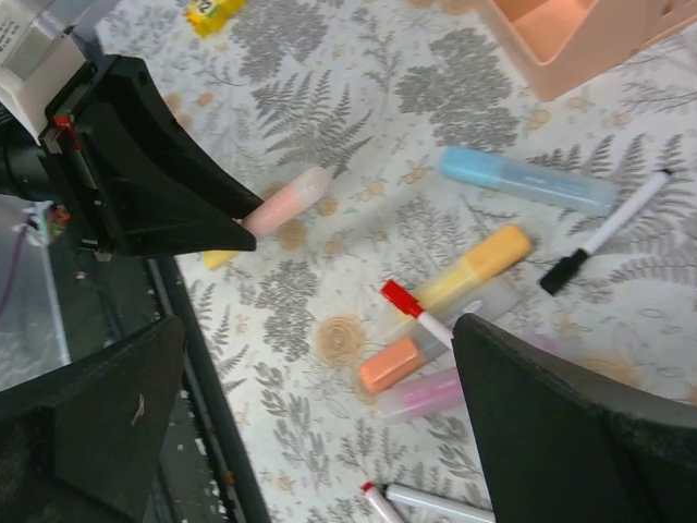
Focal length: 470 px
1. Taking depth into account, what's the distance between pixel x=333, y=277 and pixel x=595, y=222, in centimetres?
Roughly 18.8 centimetres in a straight line.
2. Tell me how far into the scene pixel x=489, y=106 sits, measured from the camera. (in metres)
Estimated at 0.372 metres.
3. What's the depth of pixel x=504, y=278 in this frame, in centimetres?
32.6 centimetres, roughly.
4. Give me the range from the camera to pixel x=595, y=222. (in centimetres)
The camera is 31.5 centimetres from pixel x=595, y=222.
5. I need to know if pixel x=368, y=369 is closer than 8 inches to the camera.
no
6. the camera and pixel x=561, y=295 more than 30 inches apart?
no
